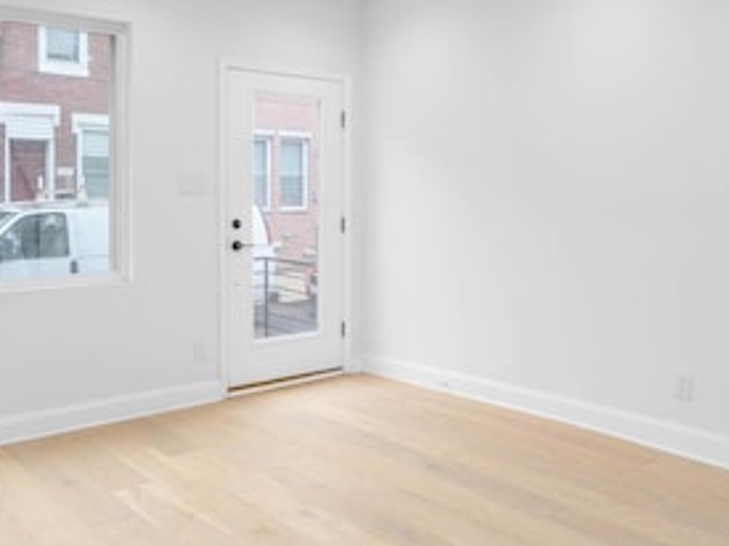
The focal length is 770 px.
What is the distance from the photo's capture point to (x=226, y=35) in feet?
16.2

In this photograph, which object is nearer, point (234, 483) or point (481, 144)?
point (234, 483)

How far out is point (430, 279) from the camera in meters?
5.23

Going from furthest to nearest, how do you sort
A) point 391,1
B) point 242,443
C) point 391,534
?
1. point 391,1
2. point 242,443
3. point 391,534

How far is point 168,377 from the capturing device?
488 cm

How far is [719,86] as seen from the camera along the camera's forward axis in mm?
3591

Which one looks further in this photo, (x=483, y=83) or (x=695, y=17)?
(x=483, y=83)

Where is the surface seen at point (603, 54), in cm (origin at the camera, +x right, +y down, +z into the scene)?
(132, -121, 407)

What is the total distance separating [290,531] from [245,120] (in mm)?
2834

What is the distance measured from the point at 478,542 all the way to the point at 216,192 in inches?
111

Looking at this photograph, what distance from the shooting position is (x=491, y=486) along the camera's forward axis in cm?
356

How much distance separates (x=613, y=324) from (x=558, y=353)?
424 mm

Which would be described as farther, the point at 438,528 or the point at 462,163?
the point at 462,163

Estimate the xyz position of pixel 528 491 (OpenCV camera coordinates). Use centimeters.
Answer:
(74, 96, 349)

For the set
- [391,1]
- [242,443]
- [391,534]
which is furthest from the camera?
[391,1]

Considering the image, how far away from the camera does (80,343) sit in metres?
4.54

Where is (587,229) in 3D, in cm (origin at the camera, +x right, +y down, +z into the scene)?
(126, -25, 425)

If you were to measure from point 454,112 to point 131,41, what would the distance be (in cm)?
205

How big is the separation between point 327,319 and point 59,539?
9.19ft

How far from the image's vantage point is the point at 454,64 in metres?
4.93

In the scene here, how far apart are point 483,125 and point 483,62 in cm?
40

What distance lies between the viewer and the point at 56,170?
4494mm

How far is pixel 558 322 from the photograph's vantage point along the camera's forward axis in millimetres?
4452
